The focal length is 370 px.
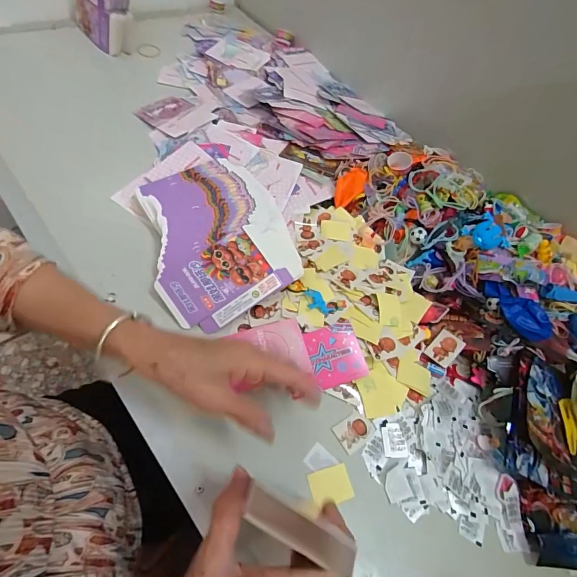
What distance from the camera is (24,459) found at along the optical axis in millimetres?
253

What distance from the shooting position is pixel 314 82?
725 millimetres

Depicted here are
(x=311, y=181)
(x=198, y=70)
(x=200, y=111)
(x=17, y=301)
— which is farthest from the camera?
(x=198, y=70)

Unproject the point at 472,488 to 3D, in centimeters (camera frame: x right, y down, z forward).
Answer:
(18.0, 19.5, 35.9)

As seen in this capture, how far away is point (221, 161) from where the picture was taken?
506 millimetres

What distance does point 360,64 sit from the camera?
0.781 meters

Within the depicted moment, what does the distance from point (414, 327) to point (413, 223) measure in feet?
0.507

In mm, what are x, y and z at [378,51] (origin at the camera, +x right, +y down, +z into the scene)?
(179, -471, 731)

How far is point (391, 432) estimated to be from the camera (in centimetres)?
37.8

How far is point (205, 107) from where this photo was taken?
61.7 centimetres

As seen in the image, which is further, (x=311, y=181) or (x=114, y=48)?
(x=114, y=48)

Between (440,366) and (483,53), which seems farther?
(483,53)

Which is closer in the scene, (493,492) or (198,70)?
(493,492)

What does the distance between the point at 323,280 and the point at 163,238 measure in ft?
0.645

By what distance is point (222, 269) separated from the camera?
42.0 centimetres

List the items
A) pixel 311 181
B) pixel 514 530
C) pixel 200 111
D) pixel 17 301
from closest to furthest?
pixel 17 301 → pixel 514 530 → pixel 311 181 → pixel 200 111

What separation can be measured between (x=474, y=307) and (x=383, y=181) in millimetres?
220

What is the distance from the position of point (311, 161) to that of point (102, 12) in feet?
1.501

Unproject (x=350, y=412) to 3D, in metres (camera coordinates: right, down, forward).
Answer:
(0.065, 0.129, 0.385)

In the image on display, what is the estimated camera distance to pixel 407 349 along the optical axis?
0.430 meters

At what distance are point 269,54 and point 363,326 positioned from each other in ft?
2.016

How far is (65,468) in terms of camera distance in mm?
331

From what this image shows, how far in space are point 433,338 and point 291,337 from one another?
0.590 ft
